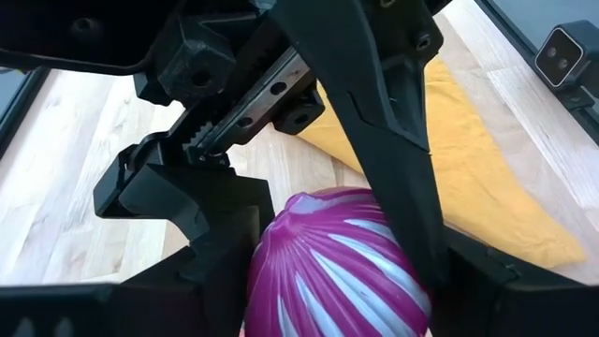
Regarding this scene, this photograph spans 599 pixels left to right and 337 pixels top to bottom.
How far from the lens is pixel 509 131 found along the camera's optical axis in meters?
0.292

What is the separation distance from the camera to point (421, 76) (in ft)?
0.346

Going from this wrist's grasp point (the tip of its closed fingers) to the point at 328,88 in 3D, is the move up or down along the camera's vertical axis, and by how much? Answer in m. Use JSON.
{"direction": "up", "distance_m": 0.041}

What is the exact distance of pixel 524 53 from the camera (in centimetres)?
33.9

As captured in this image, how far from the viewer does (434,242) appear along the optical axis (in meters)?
0.074

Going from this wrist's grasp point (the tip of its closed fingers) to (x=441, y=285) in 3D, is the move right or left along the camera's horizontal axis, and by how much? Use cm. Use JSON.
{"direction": "right", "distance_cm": 2.4}

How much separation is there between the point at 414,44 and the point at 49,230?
17.30 inches

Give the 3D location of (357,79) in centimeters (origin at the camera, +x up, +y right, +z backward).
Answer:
(2.3, 1.4, -7.7)

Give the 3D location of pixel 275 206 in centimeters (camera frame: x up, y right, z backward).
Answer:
(-3.6, -2.6, -30.6)

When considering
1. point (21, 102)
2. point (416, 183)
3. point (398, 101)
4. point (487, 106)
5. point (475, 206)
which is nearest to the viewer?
point (416, 183)

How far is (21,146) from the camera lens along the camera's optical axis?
0.454 m

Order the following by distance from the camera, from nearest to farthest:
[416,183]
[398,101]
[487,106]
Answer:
[416,183] < [398,101] < [487,106]

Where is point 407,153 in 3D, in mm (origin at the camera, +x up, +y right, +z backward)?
(5, 27, -77)

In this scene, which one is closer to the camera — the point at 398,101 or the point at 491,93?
the point at 398,101

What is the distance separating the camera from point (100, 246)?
0.328 m

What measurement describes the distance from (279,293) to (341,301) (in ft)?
0.051

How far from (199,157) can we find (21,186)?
0.438 metres

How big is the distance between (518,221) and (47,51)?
293mm

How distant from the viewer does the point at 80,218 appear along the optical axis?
355 millimetres

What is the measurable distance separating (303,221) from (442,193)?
0.216 meters

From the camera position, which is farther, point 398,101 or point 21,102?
point 21,102

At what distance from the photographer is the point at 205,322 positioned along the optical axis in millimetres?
62

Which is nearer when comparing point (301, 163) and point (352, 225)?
point (352, 225)

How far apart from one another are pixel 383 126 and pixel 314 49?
0.089 feet

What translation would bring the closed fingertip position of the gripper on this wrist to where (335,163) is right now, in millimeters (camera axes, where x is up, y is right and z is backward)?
(27, 25, -208)

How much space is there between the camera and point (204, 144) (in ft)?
0.432

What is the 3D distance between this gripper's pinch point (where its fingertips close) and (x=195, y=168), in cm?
6.0
